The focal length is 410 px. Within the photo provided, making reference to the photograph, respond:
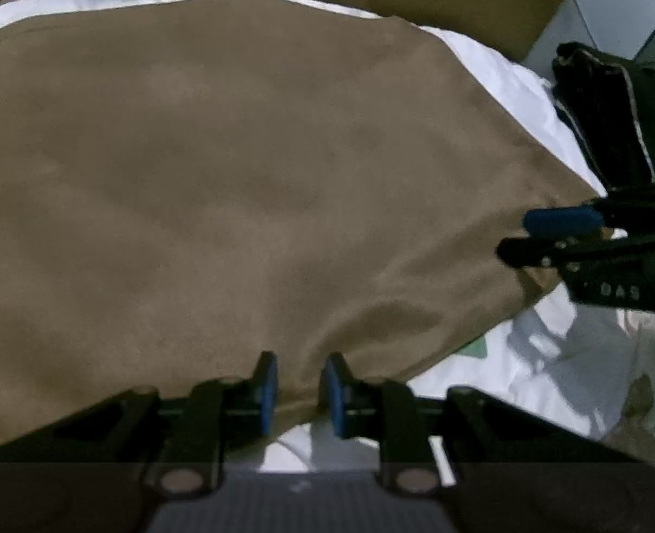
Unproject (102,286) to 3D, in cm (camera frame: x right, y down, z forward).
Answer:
(-9.1, 0.8, 14.5)

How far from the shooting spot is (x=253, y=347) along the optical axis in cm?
15.4

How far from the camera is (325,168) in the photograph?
8.55 inches

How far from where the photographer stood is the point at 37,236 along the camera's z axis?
14.4cm

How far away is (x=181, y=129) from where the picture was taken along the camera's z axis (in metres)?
0.200

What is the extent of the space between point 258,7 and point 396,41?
0.419ft

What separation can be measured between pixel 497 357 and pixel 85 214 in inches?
8.24

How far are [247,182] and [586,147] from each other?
370mm

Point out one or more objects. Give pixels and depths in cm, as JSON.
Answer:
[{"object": "white patterned bed sheet", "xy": [549, 373], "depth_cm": 19.0}, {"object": "black bag", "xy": [629, 118], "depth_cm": 29.4}, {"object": "brown garment", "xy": [196, 183], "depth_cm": 18.5}]

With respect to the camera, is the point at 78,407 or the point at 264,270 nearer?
the point at 78,407

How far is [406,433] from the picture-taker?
79 millimetres

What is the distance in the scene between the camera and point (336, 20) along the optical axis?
31.2 cm

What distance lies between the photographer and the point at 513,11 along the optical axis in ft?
1.164

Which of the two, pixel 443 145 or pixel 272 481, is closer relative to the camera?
pixel 272 481

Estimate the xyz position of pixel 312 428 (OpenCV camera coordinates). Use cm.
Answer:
(-0.5, 6.2, 14.5)

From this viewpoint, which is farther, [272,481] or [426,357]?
[426,357]

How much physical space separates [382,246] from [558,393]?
0.126 metres

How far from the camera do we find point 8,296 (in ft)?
0.416
